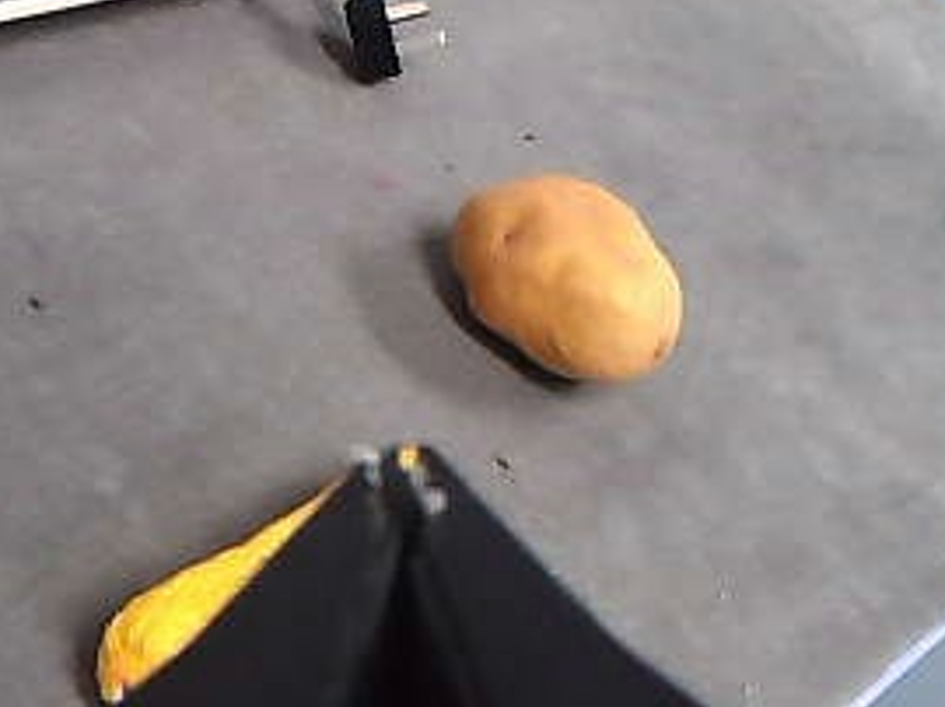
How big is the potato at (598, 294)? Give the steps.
Actual span: about 8.8 cm
Edge pixels: (471, 201), (672, 348)
Apparent span = sqrt((672 - 471)^2 + (348 - 201)^2) = 249 px
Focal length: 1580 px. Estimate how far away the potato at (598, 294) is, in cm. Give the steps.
Depth = focal length * actual span / apparent span = 1580 * 8.8 / 249 = 55.8 cm
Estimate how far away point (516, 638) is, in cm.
9.6
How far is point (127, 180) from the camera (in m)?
0.576
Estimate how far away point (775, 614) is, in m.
0.539
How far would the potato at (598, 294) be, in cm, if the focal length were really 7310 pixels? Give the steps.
Depth = focal length * actual span / apparent span = 7310 * 8.8 / 249 = 258.3 cm
